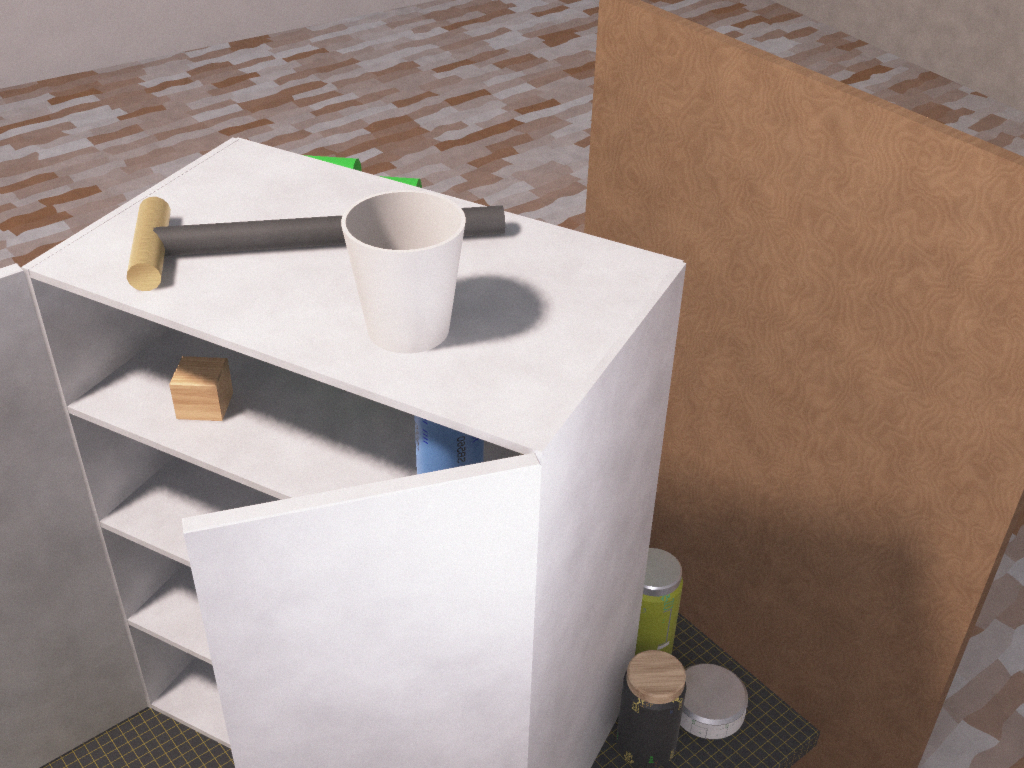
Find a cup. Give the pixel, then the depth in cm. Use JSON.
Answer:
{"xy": [405, 278], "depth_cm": 82.2}

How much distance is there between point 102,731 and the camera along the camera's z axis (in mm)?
1292

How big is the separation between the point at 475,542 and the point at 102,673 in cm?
64.1

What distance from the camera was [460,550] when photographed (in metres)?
0.806

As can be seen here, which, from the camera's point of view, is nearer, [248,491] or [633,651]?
[248,491]

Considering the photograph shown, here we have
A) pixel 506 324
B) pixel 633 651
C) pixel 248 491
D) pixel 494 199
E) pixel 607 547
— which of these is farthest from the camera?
pixel 494 199

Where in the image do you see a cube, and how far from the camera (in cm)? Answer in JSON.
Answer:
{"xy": [201, 388], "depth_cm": 101.1}

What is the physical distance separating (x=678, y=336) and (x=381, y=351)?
0.897 m

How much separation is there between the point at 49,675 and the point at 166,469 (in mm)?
247

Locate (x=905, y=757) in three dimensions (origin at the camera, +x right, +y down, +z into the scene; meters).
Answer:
(0.569, 0.540, 1.664)

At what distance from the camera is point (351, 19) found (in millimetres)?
4811

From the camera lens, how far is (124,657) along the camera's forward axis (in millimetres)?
1257

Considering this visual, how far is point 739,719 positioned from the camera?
4.247ft

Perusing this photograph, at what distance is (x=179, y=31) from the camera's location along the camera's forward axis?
4458 millimetres

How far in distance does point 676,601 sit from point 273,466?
1.763 feet

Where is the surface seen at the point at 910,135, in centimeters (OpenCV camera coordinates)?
(43.6, -27.2, 126.2)

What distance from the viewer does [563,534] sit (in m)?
0.897

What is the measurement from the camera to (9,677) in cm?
116.5

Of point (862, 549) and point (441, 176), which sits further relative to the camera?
point (441, 176)
